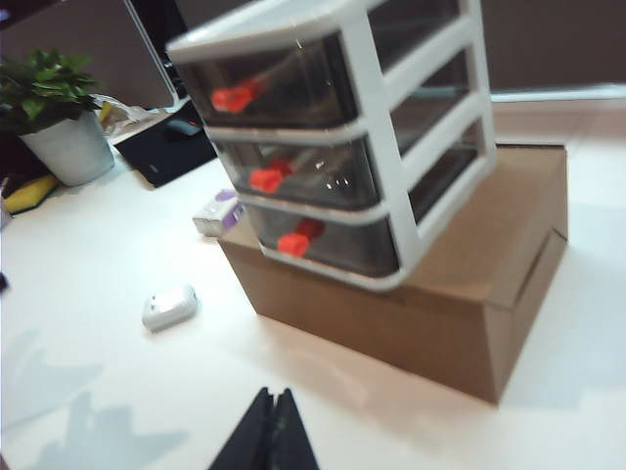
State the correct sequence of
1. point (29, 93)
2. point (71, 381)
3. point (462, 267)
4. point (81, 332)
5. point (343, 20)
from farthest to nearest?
point (29, 93)
point (81, 332)
point (71, 381)
point (462, 267)
point (343, 20)

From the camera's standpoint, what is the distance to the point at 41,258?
0.708 metres

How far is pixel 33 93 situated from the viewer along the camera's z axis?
81.7cm

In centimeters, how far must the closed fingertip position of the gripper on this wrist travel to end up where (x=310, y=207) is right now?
18.1

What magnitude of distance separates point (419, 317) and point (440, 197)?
8.5 cm

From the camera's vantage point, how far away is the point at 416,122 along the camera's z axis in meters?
0.280

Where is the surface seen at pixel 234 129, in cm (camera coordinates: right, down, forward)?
(-5.1, -6.3, 27.0)

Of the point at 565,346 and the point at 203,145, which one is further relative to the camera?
the point at 203,145

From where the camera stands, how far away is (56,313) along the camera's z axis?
0.554 metres

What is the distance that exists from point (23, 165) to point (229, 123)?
0.956 metres

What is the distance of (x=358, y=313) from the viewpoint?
0.319 m

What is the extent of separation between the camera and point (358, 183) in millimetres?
237

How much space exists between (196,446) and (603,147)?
0.493 metres

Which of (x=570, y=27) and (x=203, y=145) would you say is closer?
(x=570, y=27)

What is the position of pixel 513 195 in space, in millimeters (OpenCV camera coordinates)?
(135, -26, 309)

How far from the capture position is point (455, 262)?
0.273m

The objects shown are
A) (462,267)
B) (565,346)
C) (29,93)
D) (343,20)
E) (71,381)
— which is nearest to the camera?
(343,20)

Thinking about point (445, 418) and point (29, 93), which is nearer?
point (445, 418)

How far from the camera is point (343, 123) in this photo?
0.713 feet

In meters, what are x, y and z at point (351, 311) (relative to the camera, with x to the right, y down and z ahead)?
(0.024, 0.057, 0.323)

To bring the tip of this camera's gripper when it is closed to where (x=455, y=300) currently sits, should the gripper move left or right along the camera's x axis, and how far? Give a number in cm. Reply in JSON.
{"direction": "right", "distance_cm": 8.6}

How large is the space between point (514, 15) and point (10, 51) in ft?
5.664

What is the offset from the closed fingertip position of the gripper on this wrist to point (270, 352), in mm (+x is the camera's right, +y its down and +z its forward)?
(-33, 67, 292)

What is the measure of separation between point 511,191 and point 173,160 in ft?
2.216

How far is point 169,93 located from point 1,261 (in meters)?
0.652

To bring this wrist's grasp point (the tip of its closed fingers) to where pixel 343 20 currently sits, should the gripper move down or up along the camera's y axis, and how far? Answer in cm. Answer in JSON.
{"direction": "up", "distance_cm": 13.1}

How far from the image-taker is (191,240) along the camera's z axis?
60.1 centimetres
